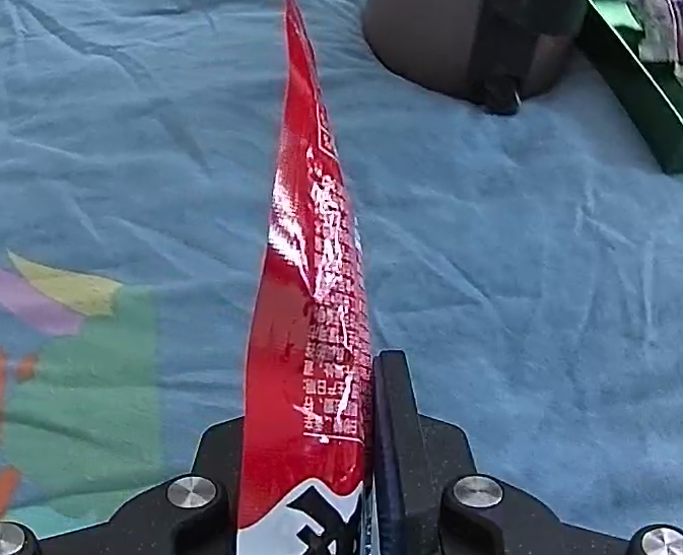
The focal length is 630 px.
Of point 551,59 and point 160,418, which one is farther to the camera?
point 551,59

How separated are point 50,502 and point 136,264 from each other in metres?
0.119

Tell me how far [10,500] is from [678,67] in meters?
0.456

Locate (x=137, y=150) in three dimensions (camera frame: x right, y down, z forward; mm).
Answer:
(-111, -67, 320)

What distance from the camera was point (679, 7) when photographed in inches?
13.75

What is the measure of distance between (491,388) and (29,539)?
21.3 centimetres

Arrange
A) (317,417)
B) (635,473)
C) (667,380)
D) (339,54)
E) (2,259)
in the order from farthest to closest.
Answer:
(339,54)
(2,259)
(667,380)
(635,473)
(317,417)

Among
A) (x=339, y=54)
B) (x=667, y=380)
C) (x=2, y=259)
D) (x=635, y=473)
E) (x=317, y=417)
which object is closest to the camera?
(x=317, y=417)

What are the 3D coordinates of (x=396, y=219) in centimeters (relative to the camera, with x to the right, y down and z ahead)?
(2.6, -2.8, 29.9)

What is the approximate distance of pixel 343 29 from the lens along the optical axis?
1.257 feet

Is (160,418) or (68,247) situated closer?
(160,418)

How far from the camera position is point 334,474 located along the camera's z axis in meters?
0.080

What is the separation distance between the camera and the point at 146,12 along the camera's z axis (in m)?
0.387

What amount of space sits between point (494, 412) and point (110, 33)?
33.4cm

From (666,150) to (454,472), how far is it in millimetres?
298

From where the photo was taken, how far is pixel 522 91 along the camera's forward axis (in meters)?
0.348

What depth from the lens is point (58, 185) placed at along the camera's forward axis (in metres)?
0.307

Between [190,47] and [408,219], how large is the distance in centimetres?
18.6

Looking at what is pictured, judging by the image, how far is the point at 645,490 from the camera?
228mm

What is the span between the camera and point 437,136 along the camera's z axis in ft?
1.082

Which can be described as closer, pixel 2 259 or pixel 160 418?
pixel 160 418

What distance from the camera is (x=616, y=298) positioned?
0.894 feet

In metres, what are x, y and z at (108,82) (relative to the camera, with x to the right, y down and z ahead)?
(-0.143, -0.117, 0.348)
